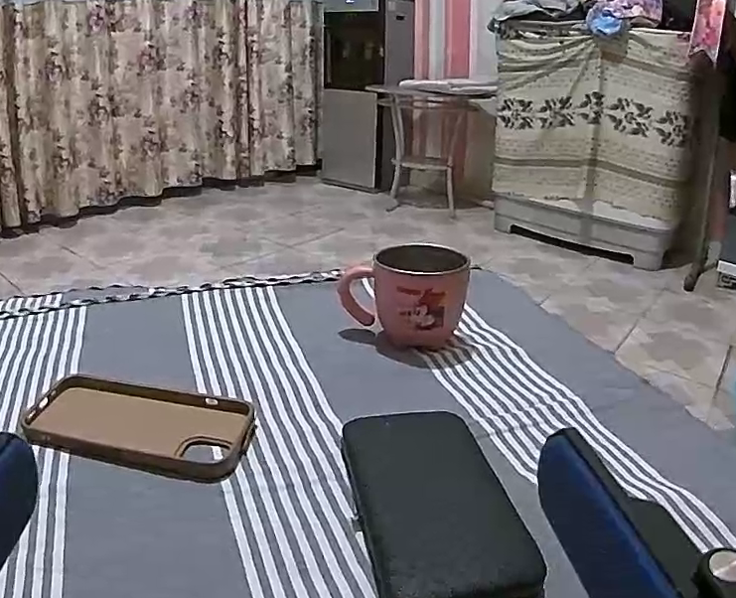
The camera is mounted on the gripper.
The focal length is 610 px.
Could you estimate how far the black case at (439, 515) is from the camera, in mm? Approximately 304 mm.
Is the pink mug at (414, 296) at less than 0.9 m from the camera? Yep.
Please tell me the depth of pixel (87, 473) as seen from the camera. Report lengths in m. It's about 0.328 m away.
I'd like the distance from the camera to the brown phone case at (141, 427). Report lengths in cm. 37.6 cm or so.
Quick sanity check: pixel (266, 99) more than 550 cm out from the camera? Nope.
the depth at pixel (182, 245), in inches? About 86.9 in from the camera.
